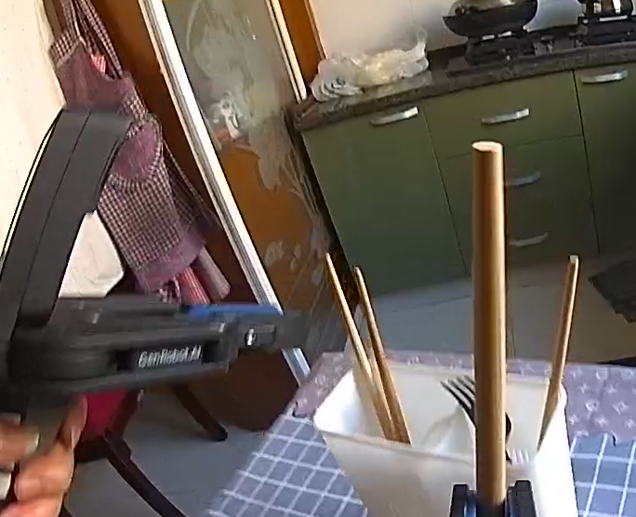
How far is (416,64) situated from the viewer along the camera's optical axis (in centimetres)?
191.9

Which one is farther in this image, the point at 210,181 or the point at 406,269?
the point at 406,269

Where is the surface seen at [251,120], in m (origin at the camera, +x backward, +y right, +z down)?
(-1.624, -0.205, -0.397)

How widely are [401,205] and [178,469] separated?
1.153 m

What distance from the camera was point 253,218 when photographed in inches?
59.51

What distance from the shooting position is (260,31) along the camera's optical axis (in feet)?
5.816

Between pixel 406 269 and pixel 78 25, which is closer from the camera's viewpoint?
pixel 78 25

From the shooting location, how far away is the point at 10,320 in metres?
0.186

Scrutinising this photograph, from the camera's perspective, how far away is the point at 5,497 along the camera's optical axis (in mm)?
203

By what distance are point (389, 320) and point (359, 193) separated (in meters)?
0.492

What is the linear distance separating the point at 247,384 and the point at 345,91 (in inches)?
40.58

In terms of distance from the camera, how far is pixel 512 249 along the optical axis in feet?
6.207

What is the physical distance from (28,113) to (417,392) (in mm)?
1223

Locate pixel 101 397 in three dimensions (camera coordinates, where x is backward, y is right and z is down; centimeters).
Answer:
(-140.5, -58.4, 32.8)

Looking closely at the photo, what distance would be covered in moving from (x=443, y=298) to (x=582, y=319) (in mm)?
529

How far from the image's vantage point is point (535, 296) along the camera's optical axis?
1.884 meters

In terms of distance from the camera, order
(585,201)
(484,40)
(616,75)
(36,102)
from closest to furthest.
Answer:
(36,102)
(616,75)
(585,201)
(484,40)

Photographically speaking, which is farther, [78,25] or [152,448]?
[152,448]

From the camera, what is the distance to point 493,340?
0.099 meters

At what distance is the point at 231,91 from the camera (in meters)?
1.544

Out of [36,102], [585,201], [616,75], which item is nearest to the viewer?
[36,102]

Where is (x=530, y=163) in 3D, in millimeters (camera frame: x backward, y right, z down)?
(-1723, 655, -319)

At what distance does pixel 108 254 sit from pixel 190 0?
0.671 meters
